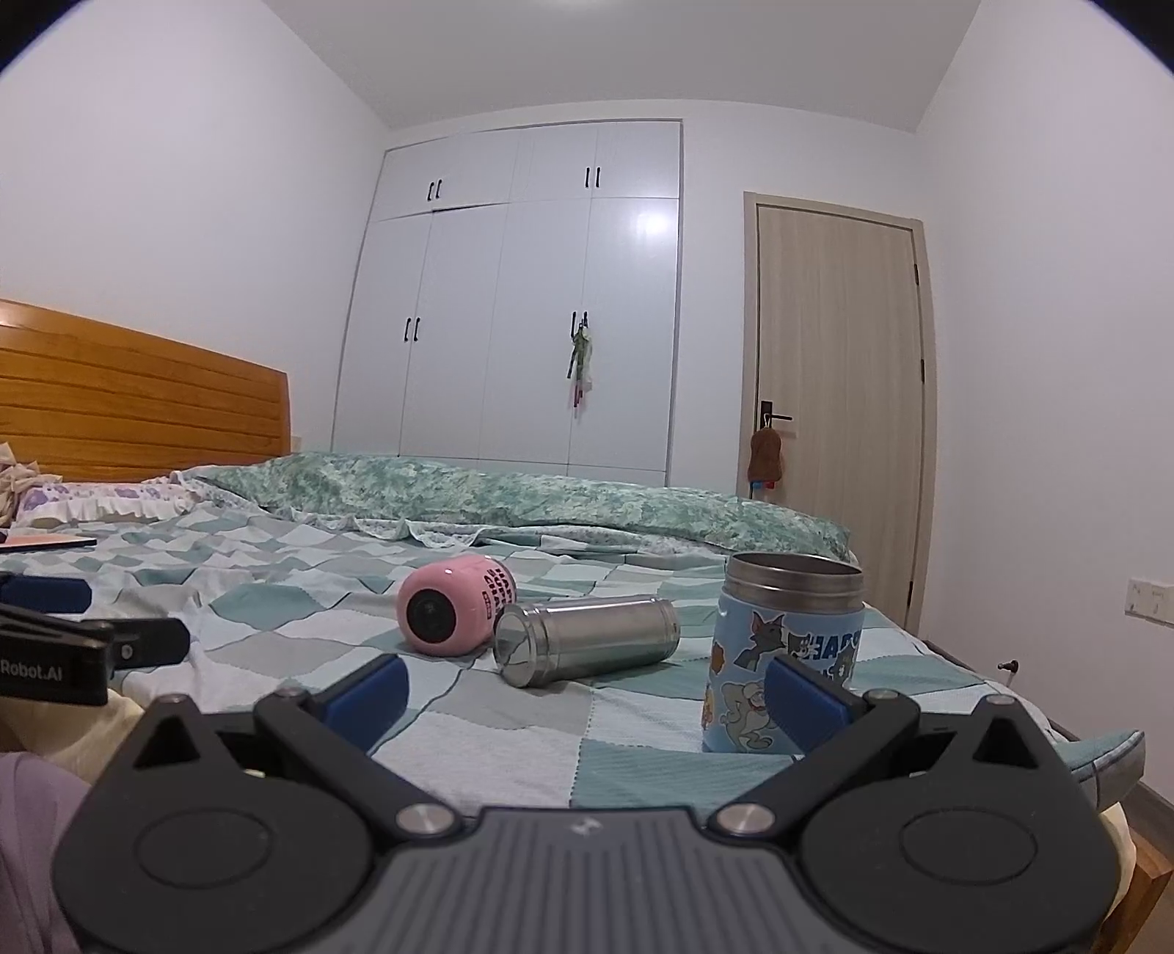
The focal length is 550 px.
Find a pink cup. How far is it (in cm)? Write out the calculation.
Location: (450, 604)
Edges: (445, 560), (469, 652)
Apparent span = √((469 - 445)² + (652 - 560)²) = 95 px
True span ≈ 7.9 cm
Depth = focal length · true span / apparent span = 550 · 7.9 / 95 = 45.7 cm
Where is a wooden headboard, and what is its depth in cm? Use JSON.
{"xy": [169, 398], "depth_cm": 146.9}
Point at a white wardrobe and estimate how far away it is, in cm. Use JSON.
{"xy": [499, 236], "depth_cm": 242.4}
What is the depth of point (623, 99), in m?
2.28
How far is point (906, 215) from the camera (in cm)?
205.1
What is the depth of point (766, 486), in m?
2.25
